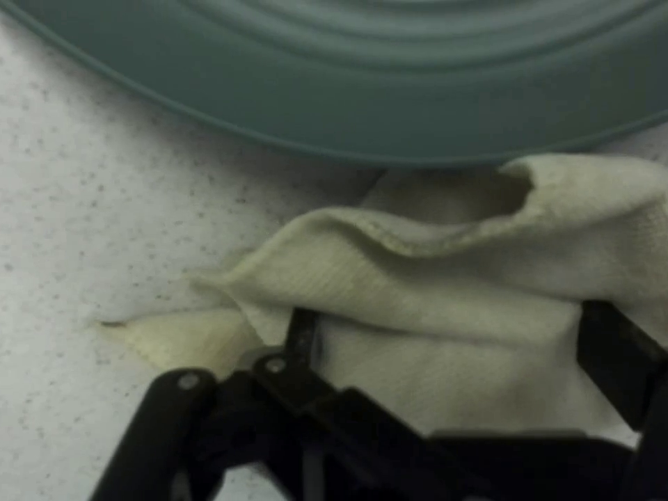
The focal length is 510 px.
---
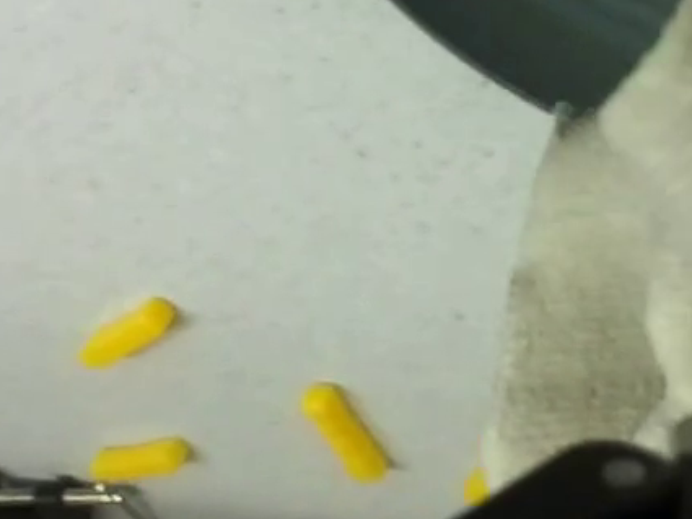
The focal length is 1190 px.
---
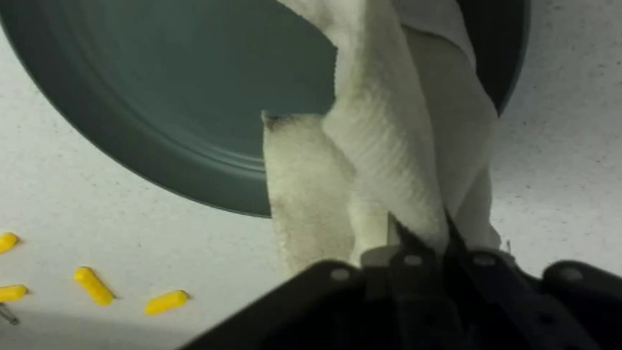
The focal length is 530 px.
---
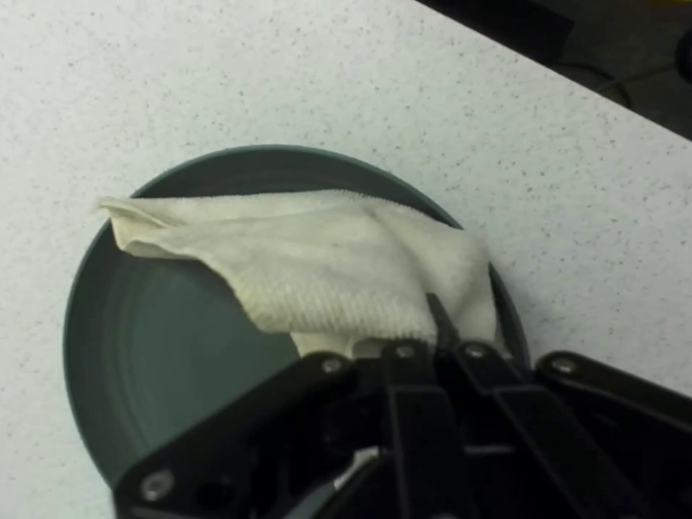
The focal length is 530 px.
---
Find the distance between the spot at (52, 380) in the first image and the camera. Close to 7.3in.
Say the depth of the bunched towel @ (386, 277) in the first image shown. 5.3in from the camera.
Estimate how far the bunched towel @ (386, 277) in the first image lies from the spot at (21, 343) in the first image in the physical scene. My estimate is 5.1in.
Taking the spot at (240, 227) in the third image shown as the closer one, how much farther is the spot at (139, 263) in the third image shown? 2.6in more distance.
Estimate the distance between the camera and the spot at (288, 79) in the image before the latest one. It's 11.6in away.
